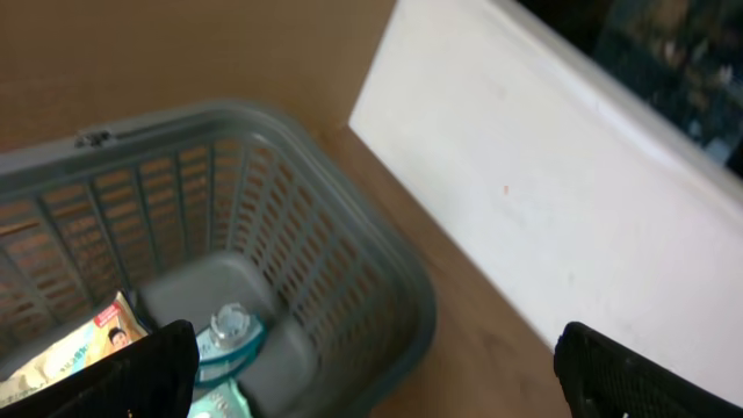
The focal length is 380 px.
camera to the pale green packet distance pls
Measure in millimetres.
407 mm or so.
Does reaching the pale green packet mean moving the hand left or right?
My answer: left.
Please say whether the grey basket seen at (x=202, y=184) lies to the right of the robot's hand.
no
How far does the hand need to go straight ahead to be even with the grey basket (millimetres)?
Approximately 312 mm.
What vertical offset, in the gripper frame, lies between the pale green packet and the gripper's approach axis (millimetres)?
Looks like 295 mm down.
